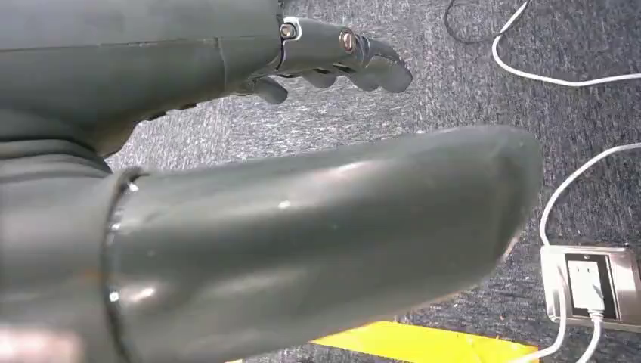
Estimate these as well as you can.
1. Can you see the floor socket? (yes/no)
yes
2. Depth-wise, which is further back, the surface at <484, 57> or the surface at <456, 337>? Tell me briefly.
the surface at <484, 57>
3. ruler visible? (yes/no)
no
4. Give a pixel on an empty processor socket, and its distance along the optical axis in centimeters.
The camera can't see the empty processor socket from here.
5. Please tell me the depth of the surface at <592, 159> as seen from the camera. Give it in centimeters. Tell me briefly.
About 46.1 centimetres from the camera.
